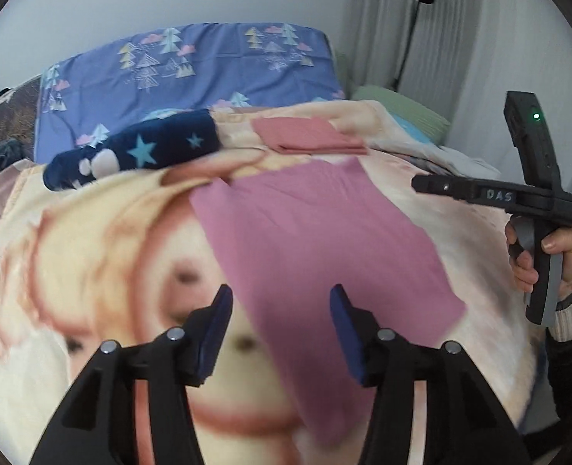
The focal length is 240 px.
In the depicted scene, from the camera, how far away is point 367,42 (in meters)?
1.061

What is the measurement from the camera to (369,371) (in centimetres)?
6.4

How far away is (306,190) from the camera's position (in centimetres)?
29.9

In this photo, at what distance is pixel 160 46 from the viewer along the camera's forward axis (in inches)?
25.80

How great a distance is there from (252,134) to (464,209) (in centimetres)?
47.2

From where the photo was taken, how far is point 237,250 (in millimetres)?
224

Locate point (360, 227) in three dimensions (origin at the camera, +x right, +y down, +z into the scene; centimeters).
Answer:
(8.4, -0.6, 25.7)

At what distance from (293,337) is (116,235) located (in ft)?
0.737

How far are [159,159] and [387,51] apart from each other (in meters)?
1.385

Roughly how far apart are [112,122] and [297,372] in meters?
1.020

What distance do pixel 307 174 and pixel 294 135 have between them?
17.3cm

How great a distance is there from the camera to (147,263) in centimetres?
20.7

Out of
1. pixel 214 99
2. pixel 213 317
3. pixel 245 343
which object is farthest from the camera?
pixel 214 99

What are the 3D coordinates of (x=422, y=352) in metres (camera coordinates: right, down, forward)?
(0.051, 0.045, 0.069)

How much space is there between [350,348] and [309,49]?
133.5 centimetres

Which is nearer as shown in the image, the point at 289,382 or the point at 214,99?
the point at 289,382

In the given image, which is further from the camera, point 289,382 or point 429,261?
point 429,261

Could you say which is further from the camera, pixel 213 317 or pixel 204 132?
pixel 204 132

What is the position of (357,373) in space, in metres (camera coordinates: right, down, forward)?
(0.025, 0.049, 0.070)

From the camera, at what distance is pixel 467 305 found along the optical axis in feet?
0.658

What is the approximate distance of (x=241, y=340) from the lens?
0.555ft

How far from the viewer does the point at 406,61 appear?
90.1cm

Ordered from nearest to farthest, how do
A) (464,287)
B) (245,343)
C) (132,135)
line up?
(245,343) → (464,287) → (132,135)
